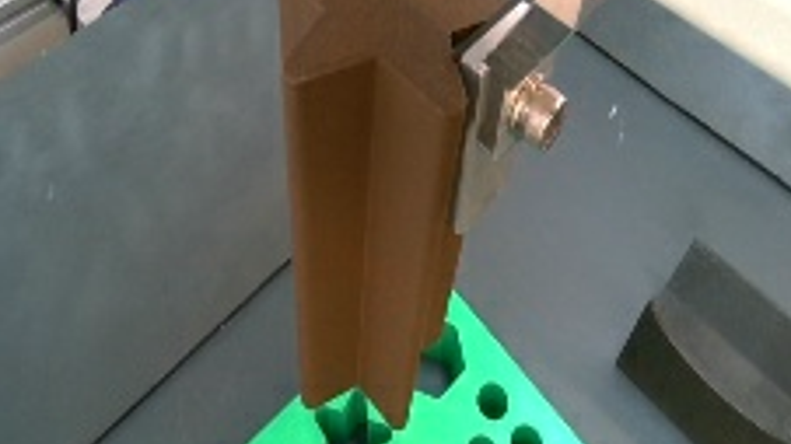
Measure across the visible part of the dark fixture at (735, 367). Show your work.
Actual size ≈ 11.6 cm
Edges: (676, 427), (787, 316)
Size in the image = √((787 - 676)² + (427 - 316)²) = 157 px
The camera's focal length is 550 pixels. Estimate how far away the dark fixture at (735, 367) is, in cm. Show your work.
Depth = focal length × actual size / size in the image = 550 × 11.6 / 157 = 40.6 cm
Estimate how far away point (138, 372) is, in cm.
44.5
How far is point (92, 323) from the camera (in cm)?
42.3
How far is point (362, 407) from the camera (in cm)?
41.0
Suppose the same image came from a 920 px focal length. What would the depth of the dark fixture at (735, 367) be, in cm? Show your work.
Depth = focal length × actual size / size in the image = 920 × 11.6 / 157 = 68.0 cm
